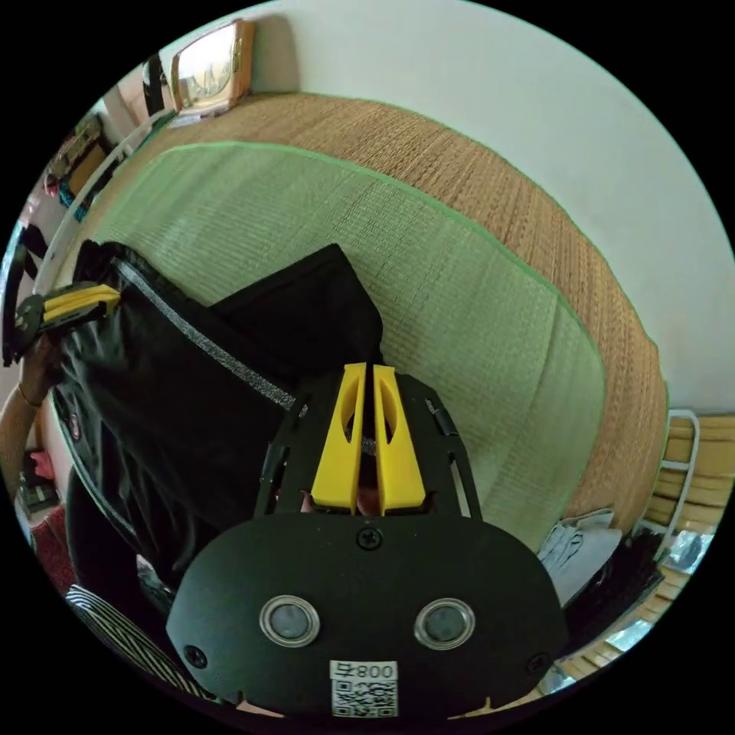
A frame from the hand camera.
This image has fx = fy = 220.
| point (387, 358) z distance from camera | 18.7 centimetres. |
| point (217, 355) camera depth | 16.8 centimetres. |
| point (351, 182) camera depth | 20.0 centimetres. |
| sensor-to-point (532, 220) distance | 21.6 centimetres. |
